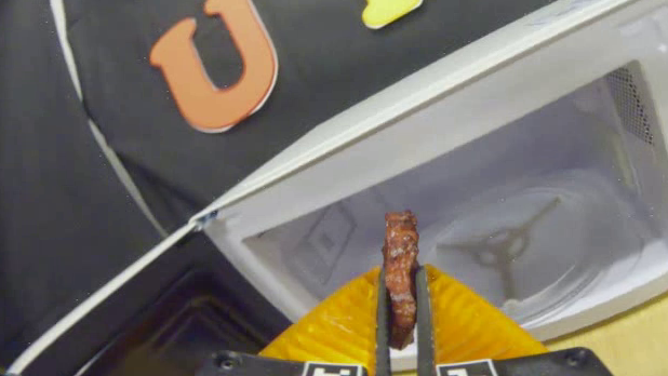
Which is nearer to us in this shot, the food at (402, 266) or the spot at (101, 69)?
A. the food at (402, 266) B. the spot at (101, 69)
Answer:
A
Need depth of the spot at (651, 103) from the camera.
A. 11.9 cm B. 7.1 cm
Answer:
A
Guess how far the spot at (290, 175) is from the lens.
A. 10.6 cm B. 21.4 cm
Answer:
B
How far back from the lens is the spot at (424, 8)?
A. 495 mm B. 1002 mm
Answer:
A
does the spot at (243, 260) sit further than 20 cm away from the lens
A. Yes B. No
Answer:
A
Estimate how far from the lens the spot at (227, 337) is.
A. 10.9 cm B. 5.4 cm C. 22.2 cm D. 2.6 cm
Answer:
C
